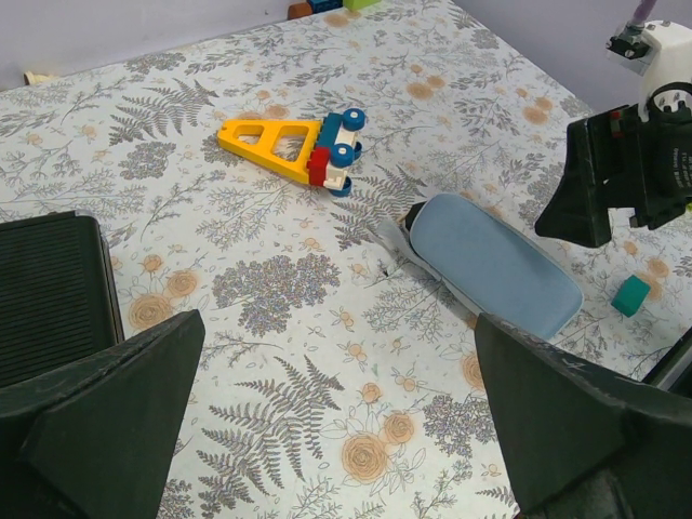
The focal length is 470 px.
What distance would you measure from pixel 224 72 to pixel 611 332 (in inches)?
23.30

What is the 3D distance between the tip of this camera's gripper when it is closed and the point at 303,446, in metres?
0.284

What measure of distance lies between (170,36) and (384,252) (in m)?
0.453

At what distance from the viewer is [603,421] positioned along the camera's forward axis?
7.6 centimetres

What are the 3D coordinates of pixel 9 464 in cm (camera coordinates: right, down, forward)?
(-4.8, 2.9, 6.5)

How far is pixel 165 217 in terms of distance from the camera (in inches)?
19.67

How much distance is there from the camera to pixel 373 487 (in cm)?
38.5

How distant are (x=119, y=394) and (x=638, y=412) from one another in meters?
0.095

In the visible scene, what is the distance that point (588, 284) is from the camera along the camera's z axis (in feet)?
1.788

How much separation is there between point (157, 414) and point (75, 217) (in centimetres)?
35.6

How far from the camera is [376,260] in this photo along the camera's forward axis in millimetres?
514

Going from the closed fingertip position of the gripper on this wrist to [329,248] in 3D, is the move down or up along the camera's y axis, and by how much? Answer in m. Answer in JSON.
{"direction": "up", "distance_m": 0.033}

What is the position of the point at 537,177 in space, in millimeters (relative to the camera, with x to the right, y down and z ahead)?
(262, -111, 635)

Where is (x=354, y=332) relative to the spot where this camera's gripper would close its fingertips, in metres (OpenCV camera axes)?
(0.011, 0.052, 0.312)

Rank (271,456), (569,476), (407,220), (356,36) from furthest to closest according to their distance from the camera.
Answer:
(356,36), (407,220), (271,456), (569,476)

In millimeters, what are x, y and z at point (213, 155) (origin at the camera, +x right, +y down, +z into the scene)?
(-160, -126, 560)

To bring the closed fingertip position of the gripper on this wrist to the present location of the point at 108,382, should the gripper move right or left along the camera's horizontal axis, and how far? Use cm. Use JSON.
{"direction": "left", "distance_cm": 4.4}

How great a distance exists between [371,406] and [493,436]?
0.384 ft

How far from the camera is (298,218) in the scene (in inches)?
20.80

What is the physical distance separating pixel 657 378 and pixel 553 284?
7.41 inches

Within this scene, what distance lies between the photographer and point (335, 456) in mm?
393

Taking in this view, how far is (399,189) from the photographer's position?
22.77 inches

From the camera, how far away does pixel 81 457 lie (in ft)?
0.269

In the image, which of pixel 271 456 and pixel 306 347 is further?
pixel 306 347

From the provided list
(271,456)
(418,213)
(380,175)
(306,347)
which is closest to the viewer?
(271,456)

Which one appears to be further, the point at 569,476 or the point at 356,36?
the point at 356,36

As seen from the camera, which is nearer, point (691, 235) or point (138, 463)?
point (138, 463)
